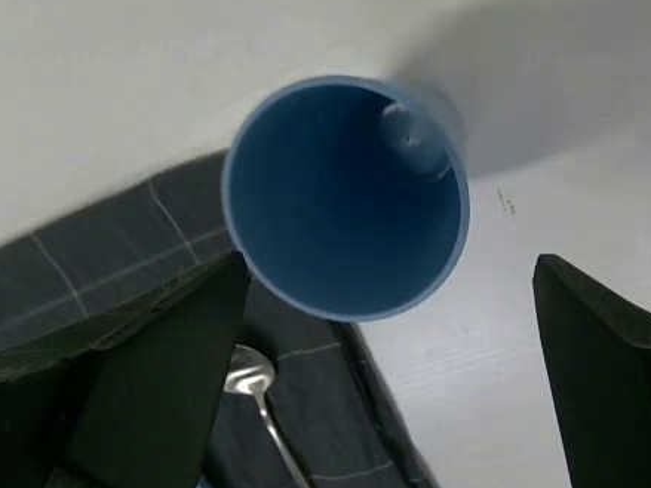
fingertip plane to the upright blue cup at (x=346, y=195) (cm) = 10.0
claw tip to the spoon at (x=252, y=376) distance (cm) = 25.5
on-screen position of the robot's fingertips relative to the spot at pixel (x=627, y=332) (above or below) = above
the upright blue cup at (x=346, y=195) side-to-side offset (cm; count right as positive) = -2.6
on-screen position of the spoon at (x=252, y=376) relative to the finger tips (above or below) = below
